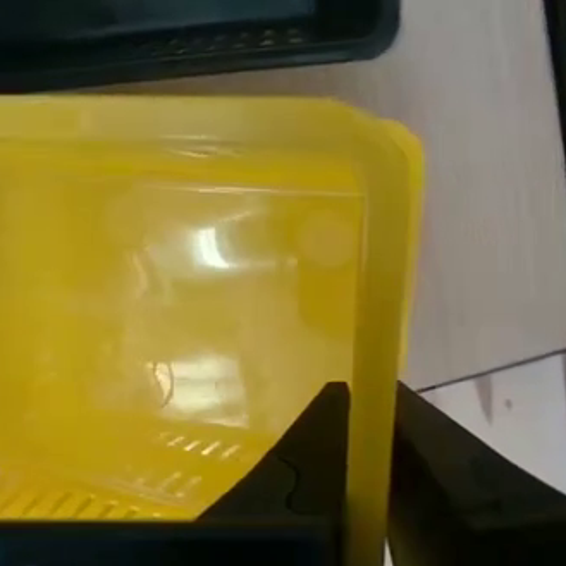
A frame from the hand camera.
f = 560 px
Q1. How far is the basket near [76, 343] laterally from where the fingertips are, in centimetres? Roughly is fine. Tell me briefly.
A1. 8 centimeters to the left or so.

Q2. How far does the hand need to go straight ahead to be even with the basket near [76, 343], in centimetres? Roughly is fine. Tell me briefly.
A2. 6 centimeters in the pointing direction.

